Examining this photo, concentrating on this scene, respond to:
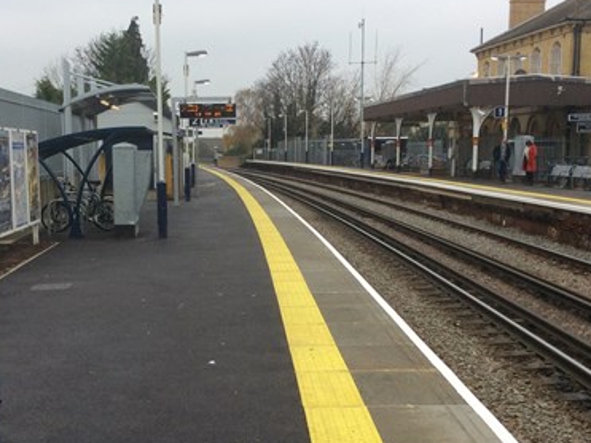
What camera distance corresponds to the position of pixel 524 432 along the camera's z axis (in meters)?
6.22

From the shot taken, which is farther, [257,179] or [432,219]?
[257,179]

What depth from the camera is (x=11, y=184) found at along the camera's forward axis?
14.8 metres

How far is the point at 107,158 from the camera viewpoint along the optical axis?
2160 centimetres

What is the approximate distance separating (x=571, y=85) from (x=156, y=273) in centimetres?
3528

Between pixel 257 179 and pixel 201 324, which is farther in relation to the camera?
pixel 257 179

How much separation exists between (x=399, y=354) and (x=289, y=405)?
6.30ft

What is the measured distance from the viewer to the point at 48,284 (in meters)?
11.5

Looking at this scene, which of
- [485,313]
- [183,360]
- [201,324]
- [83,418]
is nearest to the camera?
[83,418]

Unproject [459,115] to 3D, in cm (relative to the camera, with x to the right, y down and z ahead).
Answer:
(1021, -657, 5549)

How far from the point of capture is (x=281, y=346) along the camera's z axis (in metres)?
7.83

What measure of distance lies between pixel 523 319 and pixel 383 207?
1944 cm

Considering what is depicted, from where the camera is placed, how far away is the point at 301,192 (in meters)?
38.9

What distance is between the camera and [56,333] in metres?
8.26

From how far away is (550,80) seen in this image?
143 feet

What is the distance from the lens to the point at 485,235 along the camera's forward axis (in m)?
20.5

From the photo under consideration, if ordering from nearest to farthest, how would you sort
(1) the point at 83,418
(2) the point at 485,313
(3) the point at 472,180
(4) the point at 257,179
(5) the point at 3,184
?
(1) the point at 83,418
(2) the point at 485,313
(5) the point at 3,184
(3) the point at 472,180
(4) the point at 257,179

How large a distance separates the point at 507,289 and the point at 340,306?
4.09 m

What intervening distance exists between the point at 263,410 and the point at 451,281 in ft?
26.4

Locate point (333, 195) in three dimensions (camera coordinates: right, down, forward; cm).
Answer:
(157, -107, 3630)

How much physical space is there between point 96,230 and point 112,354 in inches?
480

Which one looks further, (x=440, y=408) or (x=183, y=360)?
(x=183, y=360)

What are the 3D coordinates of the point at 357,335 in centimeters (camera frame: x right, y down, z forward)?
(61, 111, 845)
